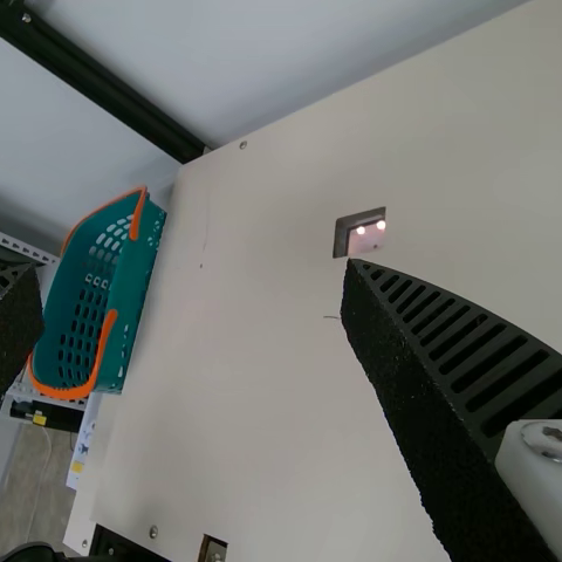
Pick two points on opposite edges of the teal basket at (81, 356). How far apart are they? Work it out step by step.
Actual size ≈ 38.5 cm
Edge pixels: (69, 400), (120, 197)
Size in the image = √((120 − 69)² + (400 − 197)²) = 209 px
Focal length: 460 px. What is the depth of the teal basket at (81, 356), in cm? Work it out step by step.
Depth = focal length × actual size ÷ size in the image = 460 × 38.5 ÷ 209 = 84.7 cm
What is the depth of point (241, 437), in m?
0.517
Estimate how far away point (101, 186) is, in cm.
108.3
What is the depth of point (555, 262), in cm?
35.5
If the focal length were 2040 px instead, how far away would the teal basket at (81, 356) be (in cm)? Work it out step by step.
Depth = focal length × actual size ÷ size in the image = 2040 × 38.5 ÷ 209 = 375.8 cm
